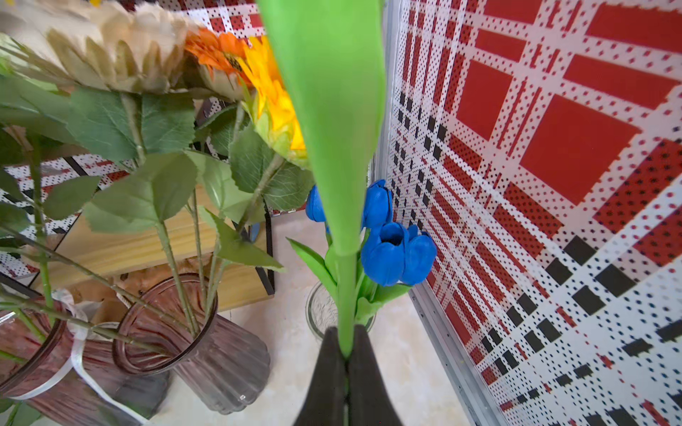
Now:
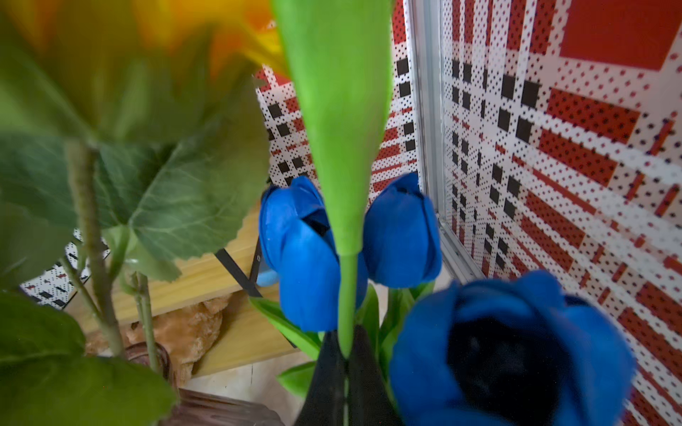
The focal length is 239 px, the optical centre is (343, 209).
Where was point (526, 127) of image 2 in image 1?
[438, 151]
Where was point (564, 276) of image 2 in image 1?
[449, 241]
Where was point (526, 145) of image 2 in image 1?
[437, 161]
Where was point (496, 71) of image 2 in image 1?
[426, 112]
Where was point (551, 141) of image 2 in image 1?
[449, 163]
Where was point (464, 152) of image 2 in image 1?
[402, 157]
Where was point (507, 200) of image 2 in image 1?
[425, 194]
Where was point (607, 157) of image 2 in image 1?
[470, 177]
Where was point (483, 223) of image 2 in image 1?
[409, 209]
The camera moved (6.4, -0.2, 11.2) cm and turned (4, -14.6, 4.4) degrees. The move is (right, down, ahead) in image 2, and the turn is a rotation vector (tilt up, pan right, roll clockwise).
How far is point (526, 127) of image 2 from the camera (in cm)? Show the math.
Same point in image 1: (438, 151)
Lens distortion: small
Corrected for the turn = (438, 151) rotated by (-4, 14.6, -4.4) degrees = (511, 151)
Shift in y = 151 - 127 = 24 px
Pixels from centre = 151 - 209 = -58 px
Depth = (focal length · move down - pixels from centre · move ahead) / shift = (239 · (-0.2) - (-58) · 11.2) / 24 = (-47.8 - (-649.6)) / 24 = 601.8 / 24 = 25.1 cm
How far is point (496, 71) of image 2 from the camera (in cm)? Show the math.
Same point in image 1: (426, 112)
Lens distortion: small, but non-square pixels can throw off triangulation
Depth by eye ≈ 26.2 cm
